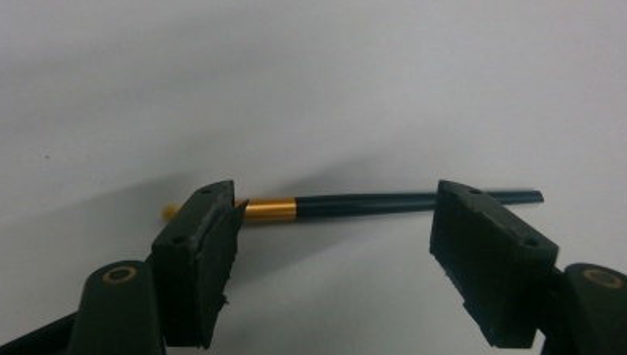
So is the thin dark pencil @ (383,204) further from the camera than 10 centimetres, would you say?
yes
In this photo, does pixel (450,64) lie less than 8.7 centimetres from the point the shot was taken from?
no
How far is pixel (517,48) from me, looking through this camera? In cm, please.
16.6 centimetres
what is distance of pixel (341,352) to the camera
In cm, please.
13.3 centimetres
